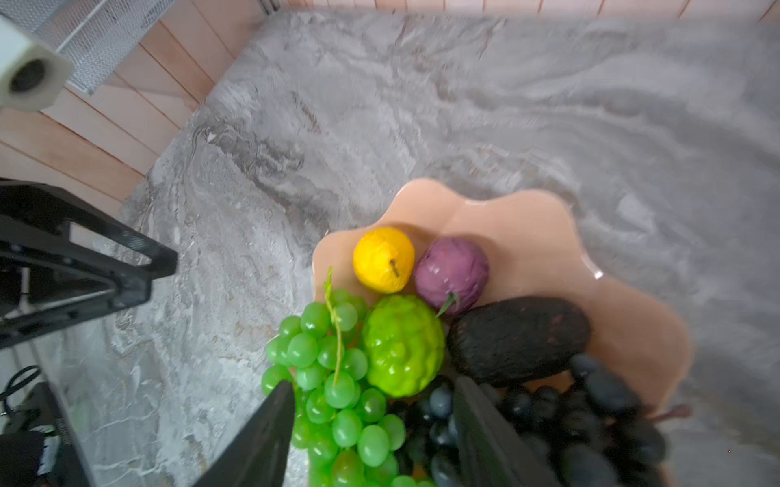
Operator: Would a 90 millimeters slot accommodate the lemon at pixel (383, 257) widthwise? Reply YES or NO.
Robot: YES
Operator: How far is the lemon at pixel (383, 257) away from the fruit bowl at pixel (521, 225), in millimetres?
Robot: 110 millimeters
